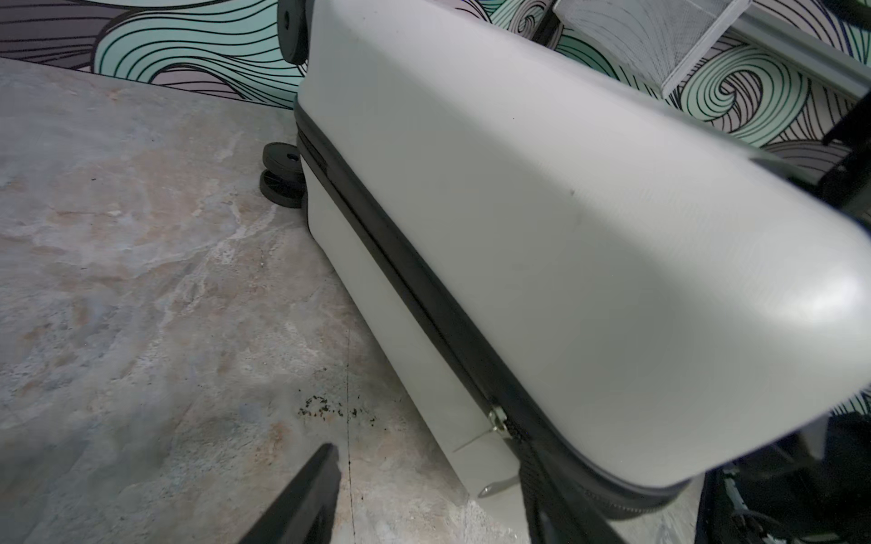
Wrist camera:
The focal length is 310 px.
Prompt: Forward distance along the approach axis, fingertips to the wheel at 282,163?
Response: Roughly 26.7 cm.

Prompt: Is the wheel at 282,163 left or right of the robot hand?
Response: Left.

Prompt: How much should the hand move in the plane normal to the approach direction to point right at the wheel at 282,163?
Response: Left: 15.2 cm; up: 4.3 cm.

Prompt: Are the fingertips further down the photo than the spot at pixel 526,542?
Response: No.

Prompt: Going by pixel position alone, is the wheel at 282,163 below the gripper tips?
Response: No.

